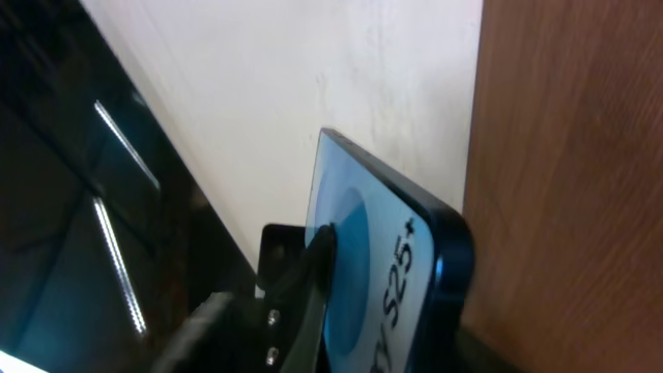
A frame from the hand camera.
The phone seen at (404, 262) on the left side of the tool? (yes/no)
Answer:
no
